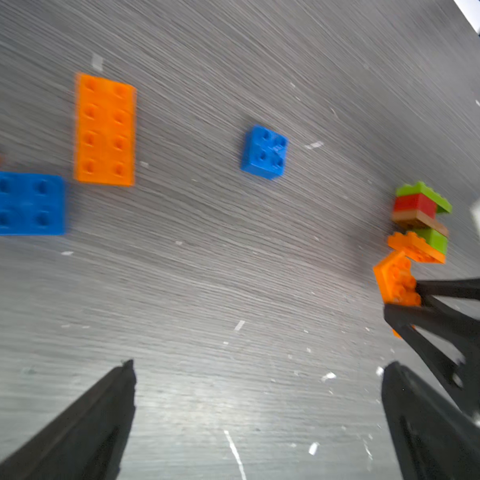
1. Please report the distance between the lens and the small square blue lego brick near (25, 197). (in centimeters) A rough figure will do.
14 cm.
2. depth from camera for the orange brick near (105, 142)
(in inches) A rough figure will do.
7 in.
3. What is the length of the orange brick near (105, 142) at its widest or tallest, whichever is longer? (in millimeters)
63 mm.
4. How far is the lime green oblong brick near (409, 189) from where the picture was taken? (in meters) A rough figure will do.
0.31 m.
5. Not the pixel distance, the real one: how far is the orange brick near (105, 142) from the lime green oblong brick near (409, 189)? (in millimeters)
303 mm.
